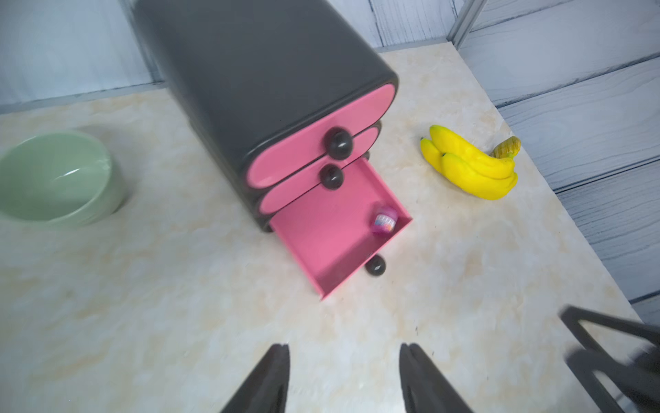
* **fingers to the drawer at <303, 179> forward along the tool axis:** 17.6 centimeters.
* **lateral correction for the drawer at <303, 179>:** Left.
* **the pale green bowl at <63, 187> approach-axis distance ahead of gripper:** 21.4 centimeters.
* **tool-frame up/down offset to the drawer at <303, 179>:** Up: 0.9 centimeters.
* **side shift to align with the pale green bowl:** Left: 34.5 centimeters.
